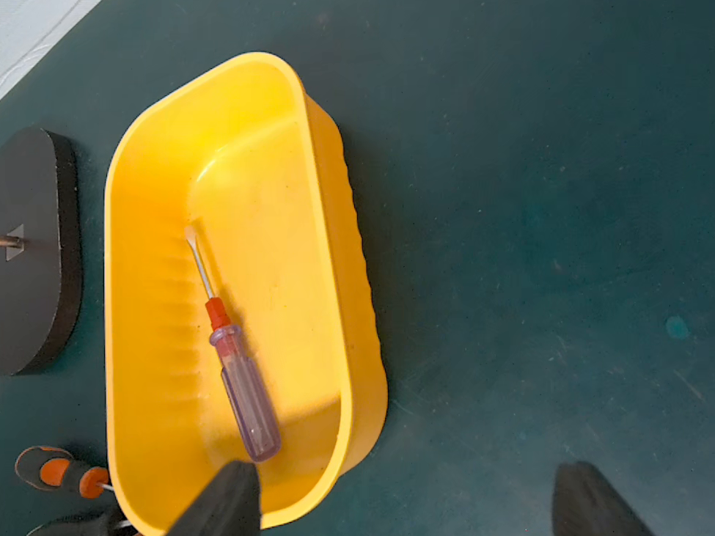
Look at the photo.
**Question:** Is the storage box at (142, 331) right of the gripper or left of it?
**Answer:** left

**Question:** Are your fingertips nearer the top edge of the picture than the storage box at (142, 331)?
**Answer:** no

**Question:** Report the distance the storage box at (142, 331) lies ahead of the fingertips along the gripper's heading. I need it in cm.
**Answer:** 19.7 cm

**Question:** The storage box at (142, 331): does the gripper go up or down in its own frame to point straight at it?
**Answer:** down

